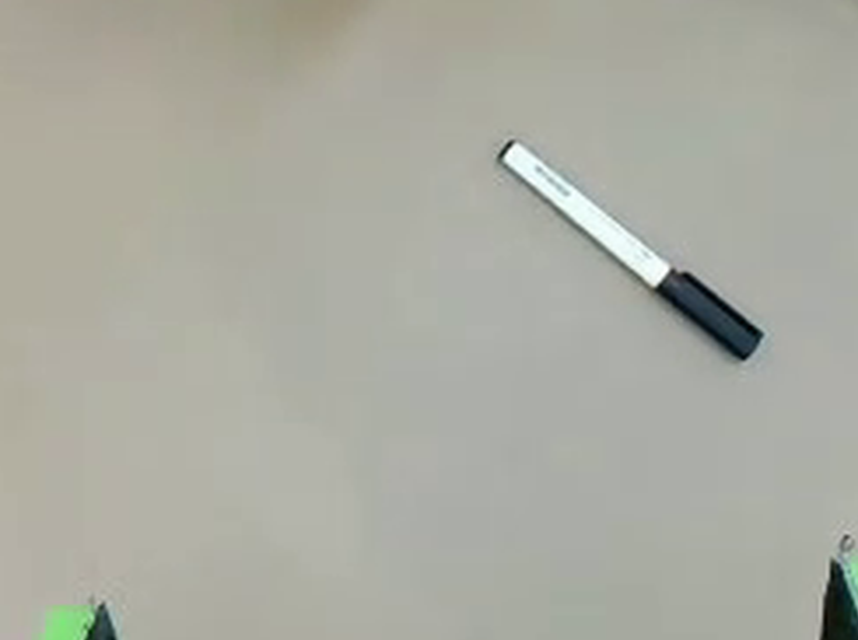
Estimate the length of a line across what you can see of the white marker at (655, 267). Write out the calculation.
Physical size ≈ 13.5 cm
Opposite edges: (506, 146), (753, 348)
Apparent size = √((753 - 506)² + (348 - 146)²) = 319 px
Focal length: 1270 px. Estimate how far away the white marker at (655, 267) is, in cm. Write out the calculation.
Depth = focal length × physical size / apparent size = 1270 × 13.5 / 319 = 53.7 cm
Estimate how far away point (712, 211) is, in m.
0.54
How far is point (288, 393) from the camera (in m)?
0.51
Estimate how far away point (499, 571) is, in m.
0.50
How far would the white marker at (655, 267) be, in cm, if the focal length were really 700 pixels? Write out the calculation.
Depth = focal length × physical size / apparent size = 700 × 13.5 / 319 = 29.6 cm
